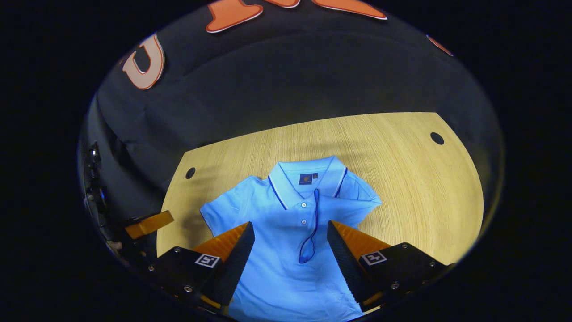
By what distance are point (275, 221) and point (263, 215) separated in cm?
3.0

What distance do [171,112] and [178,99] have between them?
0.077 m

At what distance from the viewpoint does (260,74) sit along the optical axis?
0.259 meters

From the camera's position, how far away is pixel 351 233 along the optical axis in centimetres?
10.9

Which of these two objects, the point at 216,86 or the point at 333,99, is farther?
the point at 333,99

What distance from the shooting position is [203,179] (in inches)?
16.11

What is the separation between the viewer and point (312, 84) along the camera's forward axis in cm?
28.9

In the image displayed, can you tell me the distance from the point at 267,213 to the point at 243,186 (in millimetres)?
101

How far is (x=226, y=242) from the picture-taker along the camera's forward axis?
97 millimetres

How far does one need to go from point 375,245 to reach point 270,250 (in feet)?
0.671

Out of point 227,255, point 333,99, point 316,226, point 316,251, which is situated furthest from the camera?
point 333,99

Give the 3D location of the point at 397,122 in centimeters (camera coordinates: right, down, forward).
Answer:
(34.5, -14.8, 33.3)

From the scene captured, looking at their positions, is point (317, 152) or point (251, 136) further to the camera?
point (251, 136)

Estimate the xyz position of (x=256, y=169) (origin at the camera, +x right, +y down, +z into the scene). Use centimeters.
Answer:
(-8.0, 1.5, 37.4)

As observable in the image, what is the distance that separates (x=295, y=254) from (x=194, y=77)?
0.478 meters

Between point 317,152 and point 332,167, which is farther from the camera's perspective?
point 317,152

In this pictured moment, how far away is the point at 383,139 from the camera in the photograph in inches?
12.37

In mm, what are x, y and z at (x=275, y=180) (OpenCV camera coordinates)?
(-27, 40, 328)

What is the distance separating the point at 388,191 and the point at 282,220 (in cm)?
22.6

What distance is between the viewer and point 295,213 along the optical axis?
269 millimetres

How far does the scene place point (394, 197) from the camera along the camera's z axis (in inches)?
8.64

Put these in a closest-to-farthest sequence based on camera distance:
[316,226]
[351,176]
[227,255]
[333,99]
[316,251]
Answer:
[227,255]
[316,251]
[316,226]
[351,176]
[333,99]

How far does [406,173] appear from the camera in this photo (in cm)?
23.8
